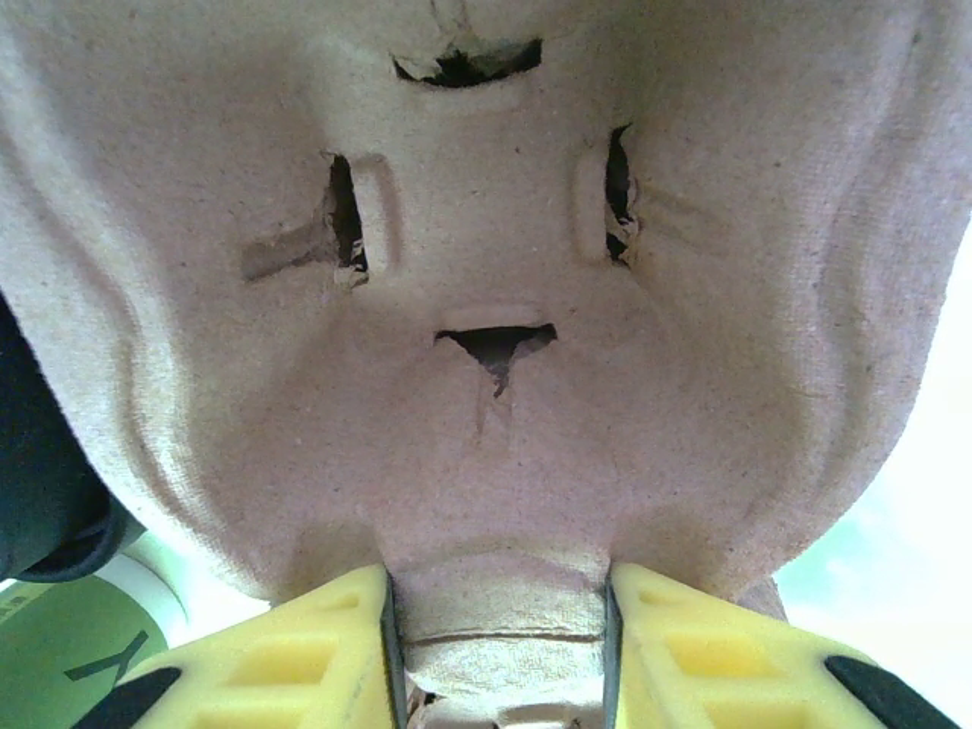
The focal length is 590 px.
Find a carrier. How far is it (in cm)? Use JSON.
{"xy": [486, 228], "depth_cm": 9.7}
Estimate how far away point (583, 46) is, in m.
0.08
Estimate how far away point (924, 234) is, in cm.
6.2
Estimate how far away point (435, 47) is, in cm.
8.1
